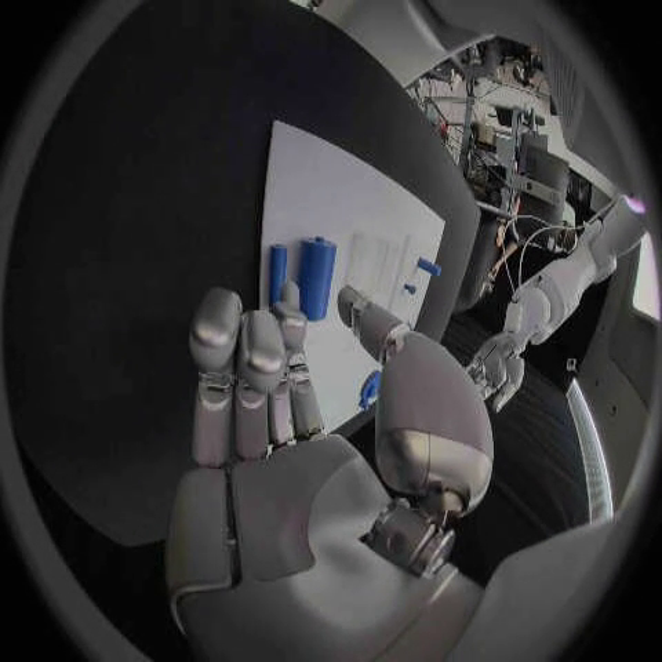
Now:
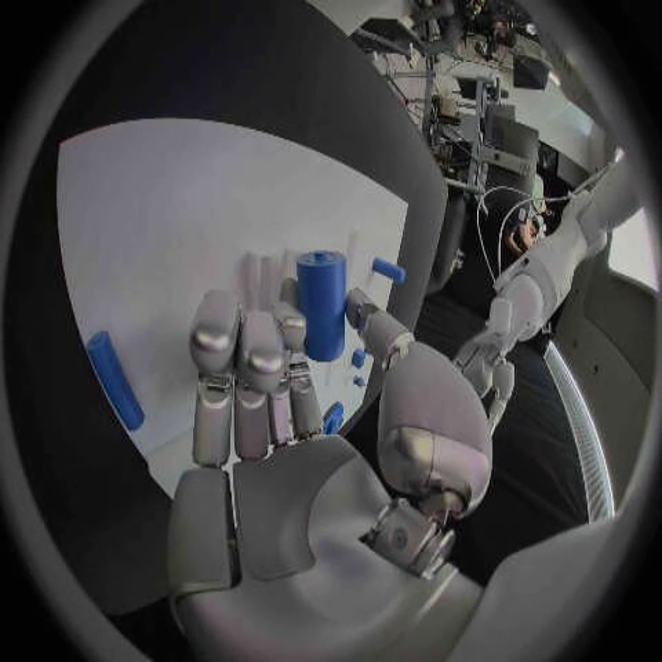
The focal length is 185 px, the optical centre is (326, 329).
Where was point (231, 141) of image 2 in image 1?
[355, 167]
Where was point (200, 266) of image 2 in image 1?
[332, 230]
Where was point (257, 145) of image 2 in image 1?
[366, 172]
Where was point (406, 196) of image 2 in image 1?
[442, 213]
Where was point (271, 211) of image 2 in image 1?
[368, 211]
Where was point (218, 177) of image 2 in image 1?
[348, 185]
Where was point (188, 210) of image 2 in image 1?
[333, 197]
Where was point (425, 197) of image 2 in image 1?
[458, 218]
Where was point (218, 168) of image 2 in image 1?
[349, 180]
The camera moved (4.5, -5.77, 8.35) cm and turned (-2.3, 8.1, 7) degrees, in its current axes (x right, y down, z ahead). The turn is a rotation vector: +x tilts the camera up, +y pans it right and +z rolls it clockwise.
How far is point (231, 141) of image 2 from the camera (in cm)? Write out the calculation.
Match in image 1: (355, 167)
Lens distortion: too large to triangulate
Depth by eye ~ 7.6 cm
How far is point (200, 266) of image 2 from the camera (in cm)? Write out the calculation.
Match in image 1: (332, 230)
Lens distortion: too large to triangulate
Depth by eye ~ 9.2 cm
